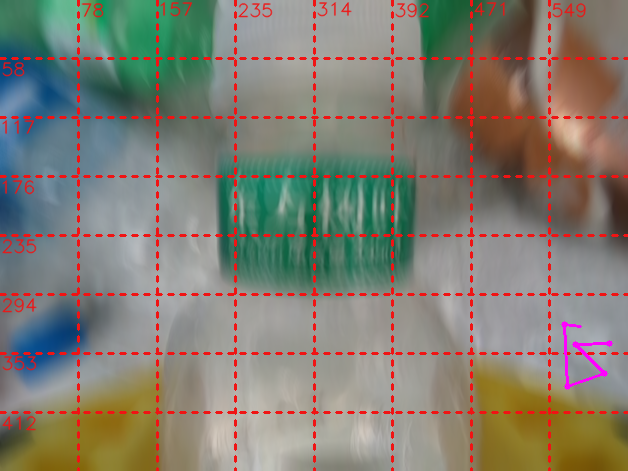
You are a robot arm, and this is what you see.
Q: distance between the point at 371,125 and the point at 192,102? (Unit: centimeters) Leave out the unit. 17.8
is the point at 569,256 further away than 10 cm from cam yep
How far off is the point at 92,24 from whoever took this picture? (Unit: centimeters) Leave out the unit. 16.7
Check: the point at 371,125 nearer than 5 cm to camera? nope
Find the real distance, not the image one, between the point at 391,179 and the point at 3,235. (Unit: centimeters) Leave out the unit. 25.0
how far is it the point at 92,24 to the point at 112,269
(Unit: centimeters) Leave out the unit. 12.6
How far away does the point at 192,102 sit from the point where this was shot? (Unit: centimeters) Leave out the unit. 22.0
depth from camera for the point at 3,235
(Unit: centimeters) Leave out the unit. 22.4
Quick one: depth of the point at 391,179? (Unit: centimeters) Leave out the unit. 7.1
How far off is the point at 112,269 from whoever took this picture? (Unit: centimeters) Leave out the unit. 22.0
